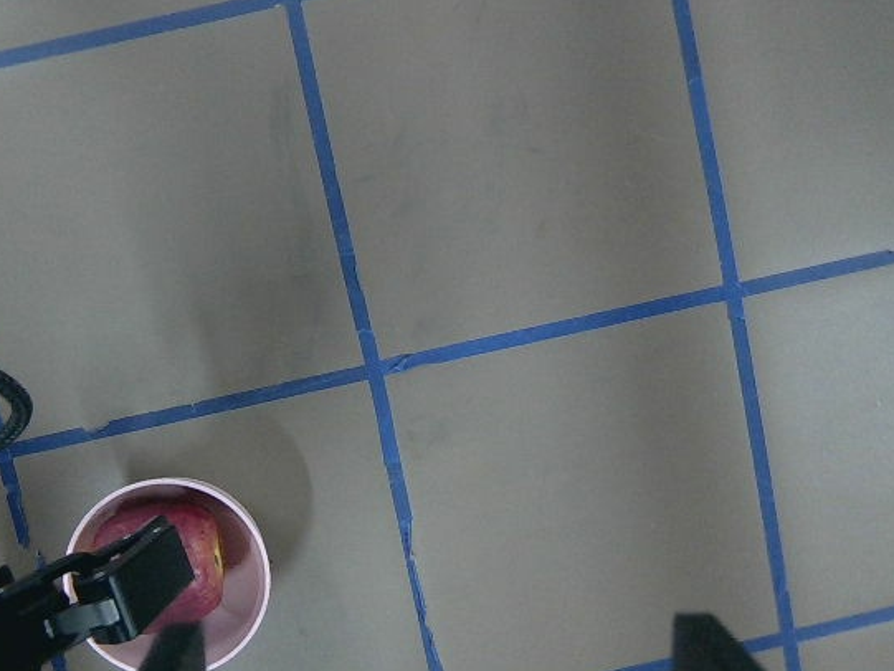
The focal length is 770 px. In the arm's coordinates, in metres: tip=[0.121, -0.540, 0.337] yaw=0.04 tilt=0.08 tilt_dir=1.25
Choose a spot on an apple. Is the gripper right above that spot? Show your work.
Apple: at (195, 523)
Where the gripper would land: (386, 435)
Error right in the picture ≈ -0.114 m
Error up in the picture ≈ -0.042 m
Picture right, in the arm's axes = (cos(yaw), sin(yaw)) = (cos(0.04), sin(0.04)) = (0.999, 0.040)
Picture up, in the arm's axes = (-sin(yaw), cos(yaw)) = (-0.040, 0.999)
Move = error right × picture right + error up × picture up = -0.114 × (0.999, 0.040) + (-0.042) × (-0.040, 0.999) = (-0.112, -0.047) m
New position = tip + move = (0.121, -0.540) + (-0.112, -0.047) = (0.009, -0.587) m
Distance to move = √((-0.112)² + (-0.047)²) = 0.121 m
Lined up (within 0.02 m)? 0.121 ≥ 0.02, so no
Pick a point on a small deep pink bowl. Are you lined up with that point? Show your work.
Small deep pink bowl: at (232, 625)
Where the gripper would land: (386, 435)
Error right in the picture ≈ -0.098 m
Error up in the picture ≈ -0.110 m
Picture right, in the arm's axes = (cos(yaw), sin(yaw)) = (cos(0.04), sin(0.04)) = (0.999, 0.040)
Picture up, in the arm's axes = (-sin(yaw), cos(yaw)) = (-0.040, 0.999)
Move = error right × picture right + error up × picture up = -0.098 × (0.999, 0.040) + (-0.110) × (-0.040, 0.999) = (-0.094, -0.114) m
New position = tip + move = (0.121, -0.540) + (-0.094, -0.114) = (0.027, -0.654) m
Distance to move = √((-0.094)² + (-0.114)²) = 0.148 m
Lined up (within 0.02 m)? 0.148 ≥ 0.02, so no
